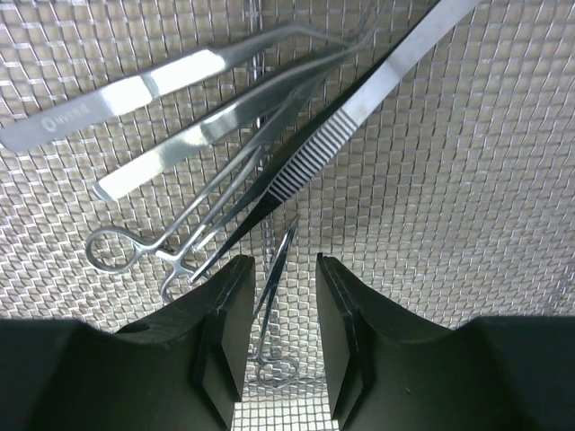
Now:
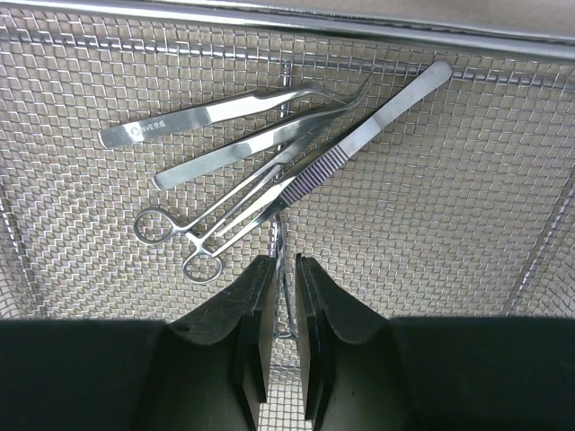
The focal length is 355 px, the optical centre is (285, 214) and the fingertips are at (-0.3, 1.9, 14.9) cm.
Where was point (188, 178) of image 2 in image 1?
[142, 180]
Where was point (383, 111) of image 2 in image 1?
[401, 52]
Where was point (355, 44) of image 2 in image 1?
out of view
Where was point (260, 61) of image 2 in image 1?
out of view
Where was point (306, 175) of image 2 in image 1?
[301, 157]
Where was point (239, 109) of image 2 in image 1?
[191, 73]
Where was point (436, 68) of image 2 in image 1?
out of view
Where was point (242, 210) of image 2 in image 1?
[222, 212]
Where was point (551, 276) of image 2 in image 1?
out of view
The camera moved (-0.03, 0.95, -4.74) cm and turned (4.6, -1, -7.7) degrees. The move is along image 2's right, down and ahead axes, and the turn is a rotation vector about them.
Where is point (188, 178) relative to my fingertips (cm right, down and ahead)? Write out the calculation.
Same point in image 1: (142, 180)
Lens distortion: small
With the camera's turn undone = (142, 180) rotated by (-4.6, 1, 7.7) degrees = (154, 190)
Shift in x = 154 - 188 = -34 px
Pixels from centre = 154 - 285 = -131 px
Depth = (focal length · move right - pixels from centre · move ahead) / shift = (355 · (-0.03) - (-131) · (-4.74)) / (-34) = (-10.65 - 620.94) / (-34) = -631.59 / (-34) = 18.6 cm
Right of the camera = (x - centre x) · depth / focal length = (188 - 285) · 18.6 / 355 = -5.1 cm
Down from the camera = (y - centre y) · depth / focal length = (178 - 214) · 18.6 / 355 = -1.9 cm
Offset = (right, down, depth) - fingertips = (-5.1, -1.9, 18.6) - (-0.3, 1.9, 14.9) = (-4.8, -3.8, 3.7) cm
Between the fingers? no
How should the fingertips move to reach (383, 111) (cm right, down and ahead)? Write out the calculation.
Same point in image 1: (401, 52)
Lens distortion: small
With the camera's turn undone = (401, 52) rotated by (-4.6, 1, 7.7) degrees = (423, 101)
Shift in x = 423 - 383 = 40 px
Pixels from centre = 423 - 285 = 138 px
Depth = (focal length · move right - pixels from centre · move ahead) / shift = (355 · (-0.03) - 138 · (-4.74)) / 40 = (-10.65 - (-654.12)) / 40 = 643.47 / 40 = 16.1 cm
Right of the camera = (x - centre x) · depth / focal length = (383 - 285) · 16.1 / 355 = 4.4 cm
Down from the camera = (y - centre y) · depth / focal length = (111 - 214) · 16.1 / 355 = -4.7 cm
Offset = (right, down, depth) - fingertips = (4.4, -4.7, 16.1) - (-0.3, 1.9, 14.9) = (4.7, -6.6, 1.2) cm
Between the fingers? no
